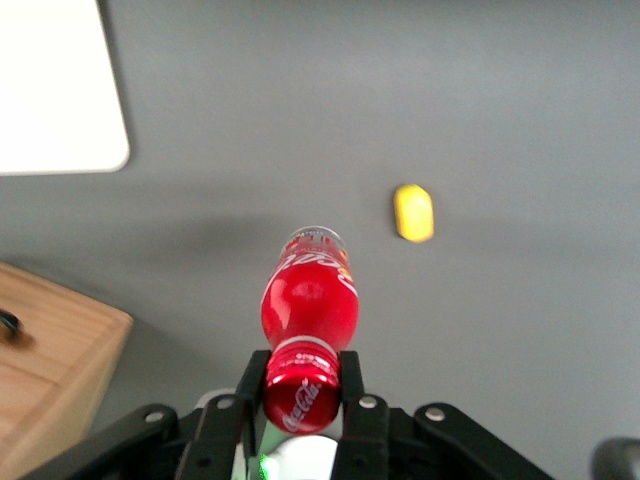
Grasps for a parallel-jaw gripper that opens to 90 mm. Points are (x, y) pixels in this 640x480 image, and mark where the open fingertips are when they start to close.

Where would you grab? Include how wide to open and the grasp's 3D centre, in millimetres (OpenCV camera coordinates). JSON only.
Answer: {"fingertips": [[388, 214], [433, 207]], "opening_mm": 66, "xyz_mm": [124, -43, 555]}

